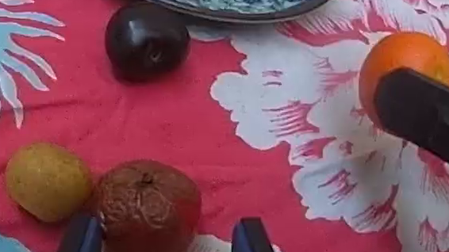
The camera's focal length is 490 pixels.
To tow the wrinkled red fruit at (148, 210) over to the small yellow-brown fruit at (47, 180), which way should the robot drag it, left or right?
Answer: left
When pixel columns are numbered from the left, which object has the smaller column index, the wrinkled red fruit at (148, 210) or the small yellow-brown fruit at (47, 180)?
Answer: the small yellow-brown fruit
